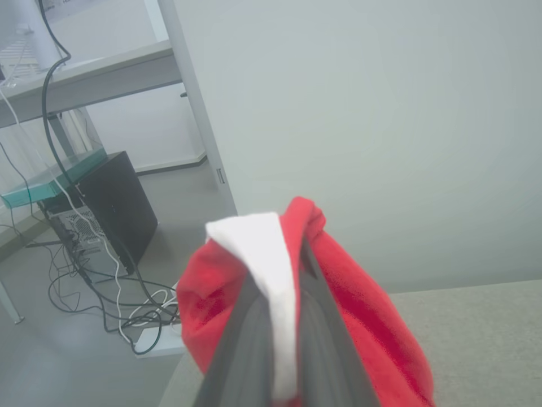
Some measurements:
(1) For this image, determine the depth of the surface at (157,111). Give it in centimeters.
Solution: Roughly 224.3 centimeters.
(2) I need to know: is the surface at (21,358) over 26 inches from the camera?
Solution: Yes
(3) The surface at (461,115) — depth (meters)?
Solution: The surface at (461,115) sits about 0.461 meters away.
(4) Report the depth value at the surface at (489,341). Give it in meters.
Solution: Roughly 0.283 meters.
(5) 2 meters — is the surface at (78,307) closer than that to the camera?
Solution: Yes
